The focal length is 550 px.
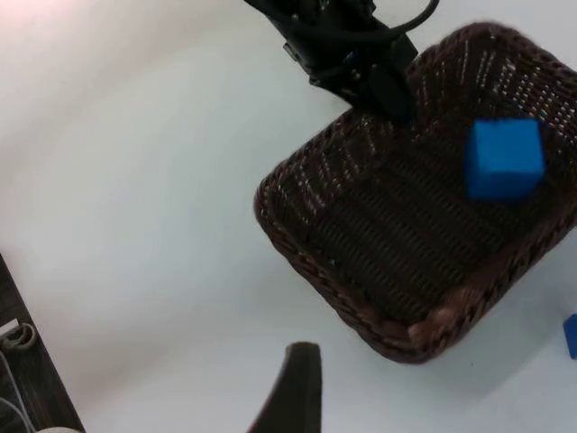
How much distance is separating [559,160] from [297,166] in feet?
0.80

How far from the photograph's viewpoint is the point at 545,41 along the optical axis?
0.58m

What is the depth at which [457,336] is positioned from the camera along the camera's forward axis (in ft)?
1.31

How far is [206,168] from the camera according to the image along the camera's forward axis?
0.55 meters

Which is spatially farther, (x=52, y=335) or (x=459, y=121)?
(x=459, y=121)

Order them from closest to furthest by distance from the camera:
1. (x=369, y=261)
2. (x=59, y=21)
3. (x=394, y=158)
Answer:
(x=369, y=261)
(x=394, y=158)
(x=59, y=21)

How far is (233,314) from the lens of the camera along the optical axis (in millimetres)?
482

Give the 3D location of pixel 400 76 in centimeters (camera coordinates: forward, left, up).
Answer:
(42.8, -8.8, 12.1)

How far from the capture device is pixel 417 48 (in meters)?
0.59

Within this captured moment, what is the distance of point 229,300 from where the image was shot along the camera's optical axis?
0.49 meters

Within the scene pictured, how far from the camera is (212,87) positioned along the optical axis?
0.59 metres

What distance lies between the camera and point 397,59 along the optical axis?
0.43 meters

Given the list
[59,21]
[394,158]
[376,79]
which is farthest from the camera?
[59,21]

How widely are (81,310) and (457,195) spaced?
1.164 feet

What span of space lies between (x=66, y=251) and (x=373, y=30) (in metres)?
0.34

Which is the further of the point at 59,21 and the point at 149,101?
the point at 59,21

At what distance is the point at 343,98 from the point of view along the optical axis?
1.474 feet

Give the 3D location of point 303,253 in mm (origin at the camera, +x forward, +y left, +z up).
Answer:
(430, -12, -17)

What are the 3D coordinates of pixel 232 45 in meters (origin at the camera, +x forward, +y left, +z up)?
(0.616, 0.062, 0.208)

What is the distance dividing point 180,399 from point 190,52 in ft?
1.23

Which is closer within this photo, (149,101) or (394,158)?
(394,158)

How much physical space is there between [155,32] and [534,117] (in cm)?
41.7

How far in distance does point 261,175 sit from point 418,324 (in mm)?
210
